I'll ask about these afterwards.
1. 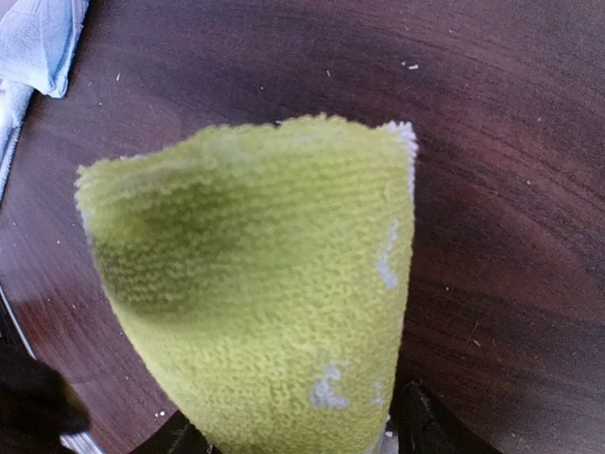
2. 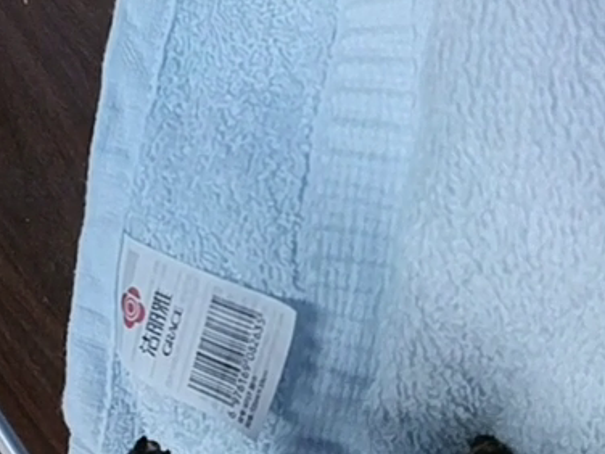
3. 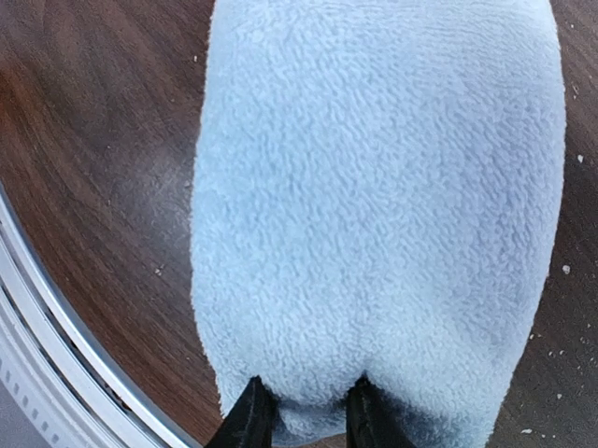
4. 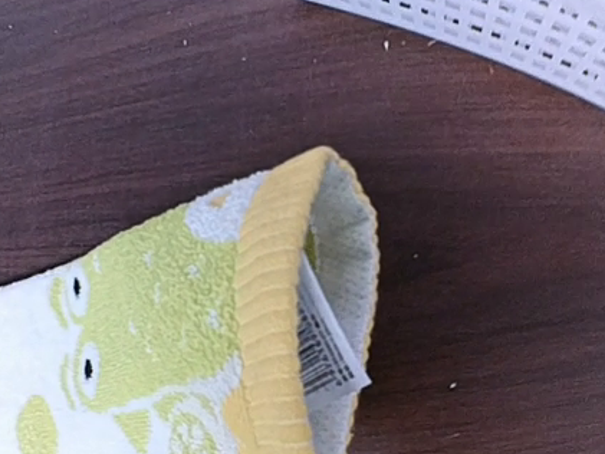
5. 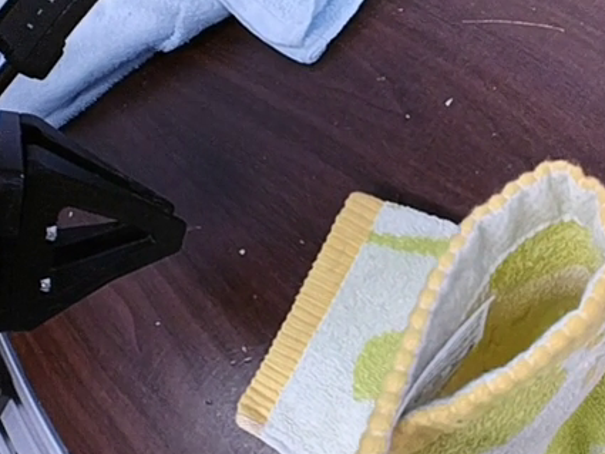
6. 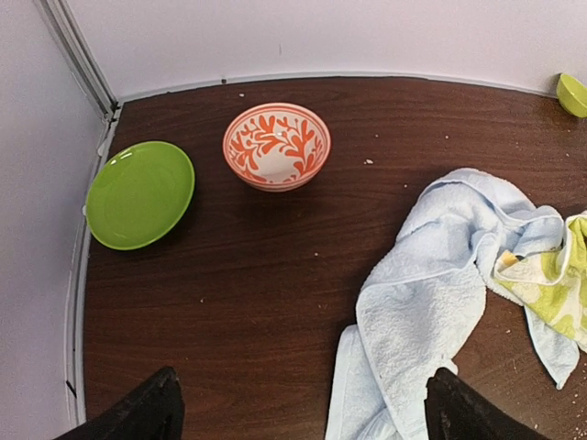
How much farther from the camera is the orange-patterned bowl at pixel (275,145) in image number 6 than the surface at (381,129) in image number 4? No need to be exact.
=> 15 centimetres
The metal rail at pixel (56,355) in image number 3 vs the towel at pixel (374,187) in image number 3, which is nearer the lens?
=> The towel
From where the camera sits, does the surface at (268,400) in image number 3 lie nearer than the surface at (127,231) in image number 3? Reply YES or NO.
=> YES
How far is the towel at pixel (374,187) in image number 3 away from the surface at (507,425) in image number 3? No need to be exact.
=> 12 centimetres
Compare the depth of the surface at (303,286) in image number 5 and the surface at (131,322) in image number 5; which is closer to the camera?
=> The surface at (303,286) in image number 5
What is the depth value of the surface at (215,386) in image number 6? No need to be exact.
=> 27 centimetres
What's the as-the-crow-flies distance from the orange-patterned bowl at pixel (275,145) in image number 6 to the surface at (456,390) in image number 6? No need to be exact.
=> 34 centimetres
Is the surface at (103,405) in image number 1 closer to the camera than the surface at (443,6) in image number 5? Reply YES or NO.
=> YES
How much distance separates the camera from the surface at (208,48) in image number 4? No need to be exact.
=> 24 centimetres
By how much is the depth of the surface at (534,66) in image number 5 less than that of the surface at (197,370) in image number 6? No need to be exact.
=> 6 centimetres
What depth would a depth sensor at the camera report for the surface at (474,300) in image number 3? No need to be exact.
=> 7 centimetres
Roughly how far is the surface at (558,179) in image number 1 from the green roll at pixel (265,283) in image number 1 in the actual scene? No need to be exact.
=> 9 centimetres
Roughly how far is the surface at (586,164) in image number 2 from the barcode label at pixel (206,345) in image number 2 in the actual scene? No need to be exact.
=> 9 centimetres
